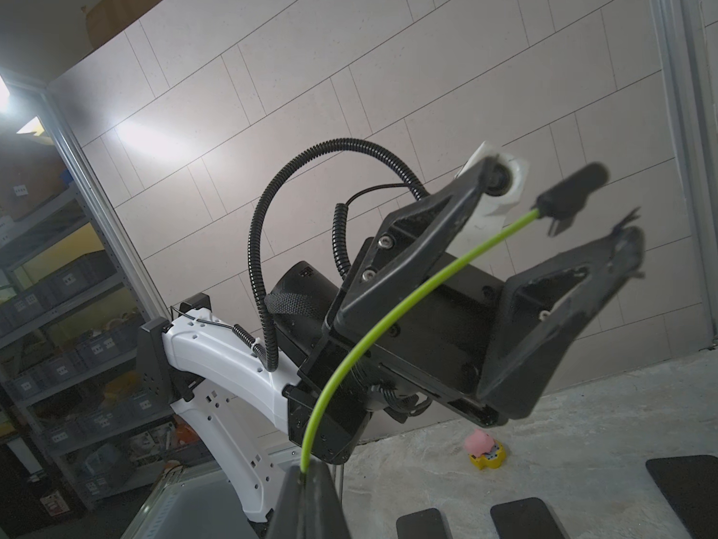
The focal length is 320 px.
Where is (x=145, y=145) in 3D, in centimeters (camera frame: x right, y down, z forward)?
(-46.6, -25.1, 65.2)

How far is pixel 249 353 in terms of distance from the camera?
1.053 feet

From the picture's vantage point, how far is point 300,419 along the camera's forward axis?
276mm

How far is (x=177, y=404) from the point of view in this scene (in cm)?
38.1

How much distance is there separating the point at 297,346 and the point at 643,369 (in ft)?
2.224

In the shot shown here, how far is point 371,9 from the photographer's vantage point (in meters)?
0.602

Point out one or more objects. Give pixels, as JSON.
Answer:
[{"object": "black plug", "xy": [572, 192]}]

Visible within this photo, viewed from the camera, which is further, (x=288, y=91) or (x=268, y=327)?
(x=288, y=91)

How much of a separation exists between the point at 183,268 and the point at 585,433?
0.827 metres

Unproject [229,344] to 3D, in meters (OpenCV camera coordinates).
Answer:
(-0.141, 0.076, 0.328)

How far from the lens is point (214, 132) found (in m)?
0.645

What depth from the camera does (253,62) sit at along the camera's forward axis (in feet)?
2.028

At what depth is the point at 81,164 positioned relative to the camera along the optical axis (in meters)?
0.656

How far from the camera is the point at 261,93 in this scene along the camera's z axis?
0.630 m

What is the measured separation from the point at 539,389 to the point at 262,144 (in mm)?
638

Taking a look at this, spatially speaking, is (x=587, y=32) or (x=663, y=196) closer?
(x=587, y=32)

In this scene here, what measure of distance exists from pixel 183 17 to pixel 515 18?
0.589 m

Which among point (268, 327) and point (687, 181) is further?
point (687, 181)
